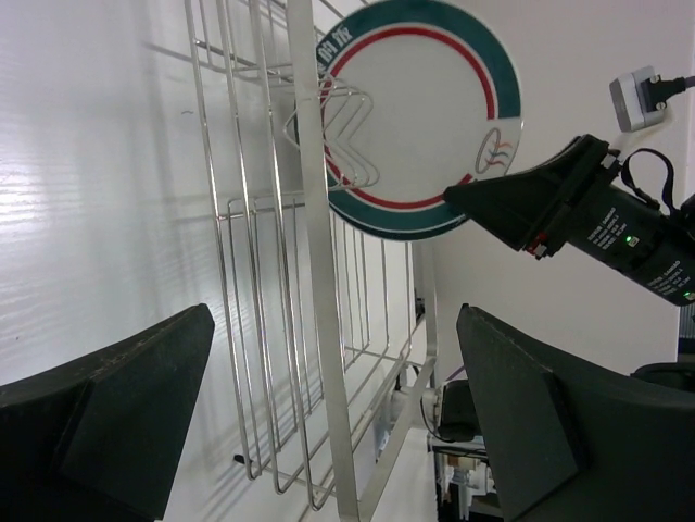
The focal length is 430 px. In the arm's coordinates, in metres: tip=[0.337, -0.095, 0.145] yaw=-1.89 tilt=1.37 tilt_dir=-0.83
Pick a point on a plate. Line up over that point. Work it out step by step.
Plate: pixel (438, 125)
Going straight down, the gripper lands at: (62, 319)
Error right in the image ~ 0.230 m
Error up in the image ~ 0.175 m
Image right, in the arm's axes = (cos(yaw), sin(yaw)) = (cos(-1.89), sin(-1.89)) = (-0.314, -0.949)
Image up, in the arm's axes = (-sin(yaw), cos(yaw)) = (0.949, -0.314)
Move = error right * image right + error up * image up = 0.230 * (-0.314, -0.949) + 0.175 * (0.949, -0.314) = (0.094, -0.273) m
New position = tip + move = (0.337, -0.095) + (0.094, -0.273) = (0.431, -0.368) m
Distance to move = sqrt(0.094**2 + (-0.273)**2) = 0.289 m
Lined up before the move (within 0.02 m)? 0.289 >= 0.02, so no
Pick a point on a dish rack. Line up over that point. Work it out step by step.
Dish rack: pixel (300, 271)
Going straight down, the gripper lands at: (62, 319)
Error right in the image ~ 0.241 m
Error up in the image ~ 0.051 m
Image right, in the arm's axes = (cos(yaw), sin(yaw)) = (cos(-1.89), sin(-1.89)) = (-0.314, -0.949)
Image up, in the arm's axes = (-sin(yaw), cos(yaw)) = (0.949, -0.314)
Move = error right * image right + error up * image up = 0.241 * (-0.314, -0.949) + 0.051 * (0.949, -0.314) = (-0.027, -0.245) m
New position = tip + move = (0.337, -0.095) + (-0.027, -0.245) = (0.310, -0.340) m
Distance to move = sqrt((-0.027)**2 + (-0.245)**2) = 0.246 m
Lined up before the move (within 0.02 m)? 0.246 >= 0.02, so no
